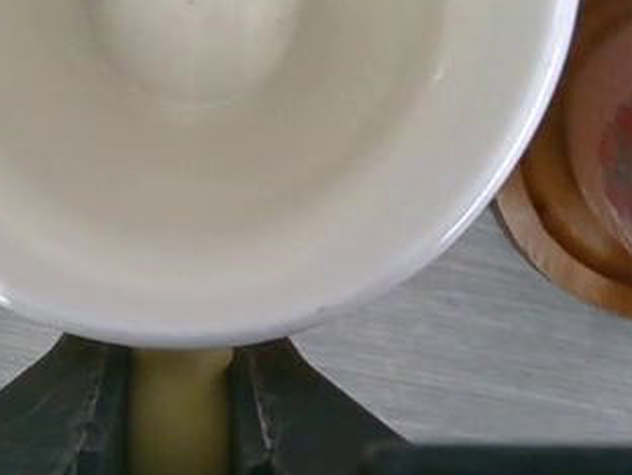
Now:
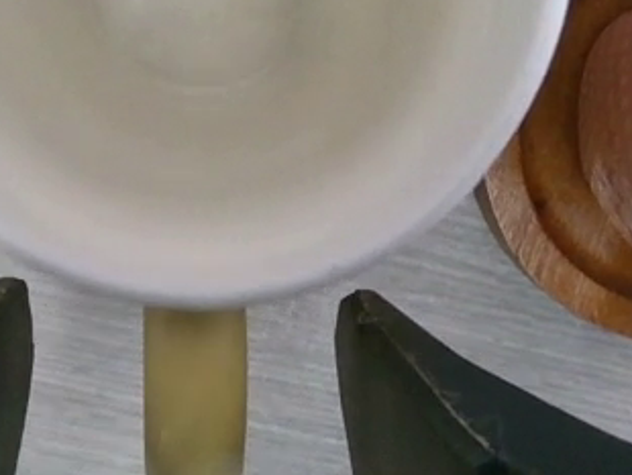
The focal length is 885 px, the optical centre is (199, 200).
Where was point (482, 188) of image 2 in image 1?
[493, 202]
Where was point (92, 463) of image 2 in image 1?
hidden
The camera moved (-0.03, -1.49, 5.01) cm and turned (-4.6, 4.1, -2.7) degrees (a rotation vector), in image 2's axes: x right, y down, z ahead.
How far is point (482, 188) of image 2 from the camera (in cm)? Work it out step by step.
Match in image 1: (493, 202)
Lens distortion: small
Without the rotation = (493, 202) rotated by (4.6, -4.1, 2.7) degrees = (426, 144)
Parallax in x = 426 - 482 = -56 px
Pixels from centre = 426 - 199 = 227 px
Depth = (focal length · move right - pixels from centre · move ahead) / parallax = (885 · (-0.03) - 227 · 5.01) / (-56) = (-26.55 - 1137.27) / (-56) = -1163.82 / (-56) = 20.8 cm
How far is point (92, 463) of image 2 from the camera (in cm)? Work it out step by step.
Match in image 1: hidden, so can't triangulate
Depth by eye ≈ 22.7 cm
